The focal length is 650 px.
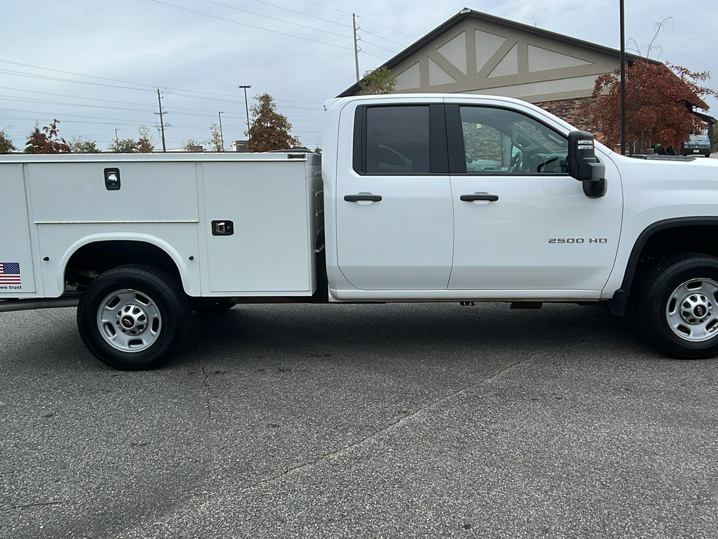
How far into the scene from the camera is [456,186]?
494 cm

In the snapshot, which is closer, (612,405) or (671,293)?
(612,405)

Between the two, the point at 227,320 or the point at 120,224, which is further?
the point at 227,320

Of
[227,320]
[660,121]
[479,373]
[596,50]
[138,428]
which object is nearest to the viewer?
[138,428]

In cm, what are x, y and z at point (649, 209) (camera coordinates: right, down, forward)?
(222, -46, 489)

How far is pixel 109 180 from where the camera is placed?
4.94 m

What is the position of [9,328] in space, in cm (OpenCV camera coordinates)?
(-369, 62, 693)

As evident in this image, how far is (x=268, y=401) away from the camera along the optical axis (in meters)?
4.53

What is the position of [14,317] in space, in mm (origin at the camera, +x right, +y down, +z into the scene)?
(-3938, 544, 7512)

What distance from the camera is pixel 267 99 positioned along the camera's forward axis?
38.1 meters

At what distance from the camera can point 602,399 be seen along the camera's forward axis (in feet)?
14.2

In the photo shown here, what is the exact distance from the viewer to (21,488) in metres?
3.42

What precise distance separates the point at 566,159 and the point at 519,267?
0.89 meters

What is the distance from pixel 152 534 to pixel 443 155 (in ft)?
11.0

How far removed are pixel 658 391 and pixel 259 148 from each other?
34891 mm

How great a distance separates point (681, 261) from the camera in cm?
502

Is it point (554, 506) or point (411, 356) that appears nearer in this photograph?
point (554, 506)

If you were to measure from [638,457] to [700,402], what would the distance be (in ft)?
3.43

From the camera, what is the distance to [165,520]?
3.07m

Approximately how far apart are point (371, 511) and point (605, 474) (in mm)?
1247

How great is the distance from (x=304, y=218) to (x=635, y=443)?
278 centimetres

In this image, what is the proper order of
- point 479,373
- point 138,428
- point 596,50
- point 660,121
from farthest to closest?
point 596,50
point 660,121
point 479,373
point 138,428

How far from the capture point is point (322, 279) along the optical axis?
17.6ft
